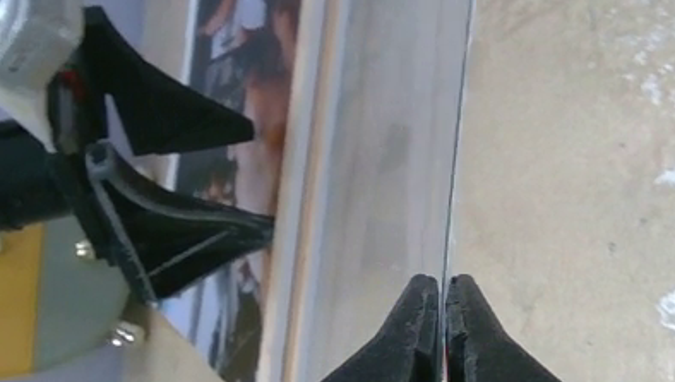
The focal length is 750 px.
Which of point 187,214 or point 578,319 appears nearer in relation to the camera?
point 578,319

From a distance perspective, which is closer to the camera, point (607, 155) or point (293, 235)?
point (607, 155)

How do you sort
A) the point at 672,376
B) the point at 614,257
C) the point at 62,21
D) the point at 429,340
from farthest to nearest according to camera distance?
the point at 62,21 → the point at 614,257 → the point at 672,376 → the point at 429,340

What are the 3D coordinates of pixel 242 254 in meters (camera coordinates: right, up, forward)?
(-0.050, -0.035, 0.416)

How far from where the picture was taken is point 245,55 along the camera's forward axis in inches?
21.48

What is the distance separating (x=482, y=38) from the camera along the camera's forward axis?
0.29 metres

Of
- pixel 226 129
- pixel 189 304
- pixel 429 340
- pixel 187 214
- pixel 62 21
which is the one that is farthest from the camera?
pixel 189 304

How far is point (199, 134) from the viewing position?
478mm

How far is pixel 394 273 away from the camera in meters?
0.33

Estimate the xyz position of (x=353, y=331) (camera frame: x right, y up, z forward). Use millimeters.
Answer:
(9, -68, 359)

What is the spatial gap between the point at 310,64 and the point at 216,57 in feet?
0.76

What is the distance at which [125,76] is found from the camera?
441 millimetres

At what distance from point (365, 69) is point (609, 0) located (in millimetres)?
167

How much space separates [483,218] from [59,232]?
0.53 m

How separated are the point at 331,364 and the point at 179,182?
1.120 ft

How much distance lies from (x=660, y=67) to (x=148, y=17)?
79.8 centimetres

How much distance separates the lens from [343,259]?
1.237 ft

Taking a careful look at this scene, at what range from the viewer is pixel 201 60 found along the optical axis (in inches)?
25.46

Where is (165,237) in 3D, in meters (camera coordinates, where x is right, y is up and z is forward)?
(-0.085, -0.024, 0.389)

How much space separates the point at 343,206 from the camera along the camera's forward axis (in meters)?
0.38

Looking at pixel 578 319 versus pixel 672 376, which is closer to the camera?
pixel 672 376

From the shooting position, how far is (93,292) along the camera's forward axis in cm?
71.7
